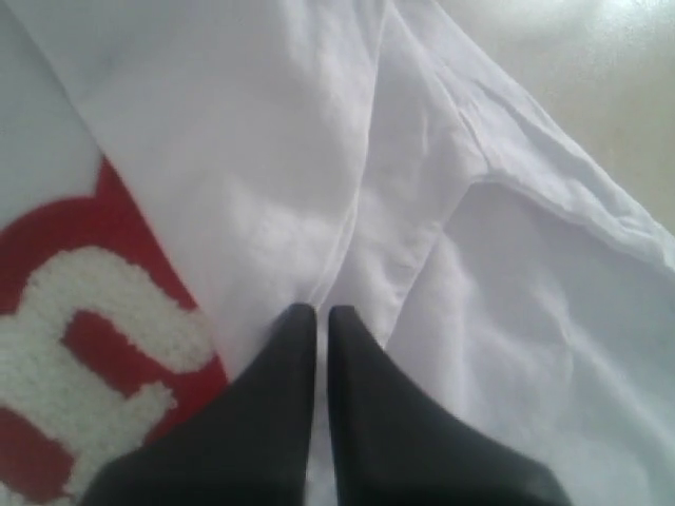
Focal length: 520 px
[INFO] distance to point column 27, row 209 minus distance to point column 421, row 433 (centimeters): 5.3
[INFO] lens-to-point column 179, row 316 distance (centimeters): 12.9
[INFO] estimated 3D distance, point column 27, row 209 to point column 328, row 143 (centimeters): 8.0
